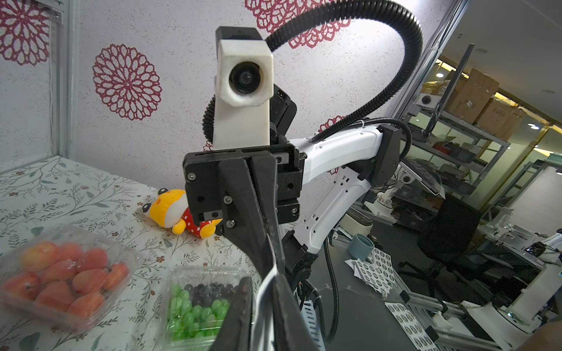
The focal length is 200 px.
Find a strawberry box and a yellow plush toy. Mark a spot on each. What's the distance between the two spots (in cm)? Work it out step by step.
Strawberry box: at (64, 270), depth ≈ 31.4 cm
Yellow plush toy: at (176, 212), depth ≈ 51.3 cm
Gap across the image ≈ 10.1 cm
Depth gap = 51.3 - 31.4 = 19.9 cm
Distance = √(gap across the image² + depth gap²) = √(10.1² + 19.9²) = 22.3 cm
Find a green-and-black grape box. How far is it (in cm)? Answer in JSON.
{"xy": [194, 306], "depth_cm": 35.5}
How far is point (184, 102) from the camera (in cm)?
63.3
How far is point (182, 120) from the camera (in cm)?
65.2
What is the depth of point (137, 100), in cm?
62.8
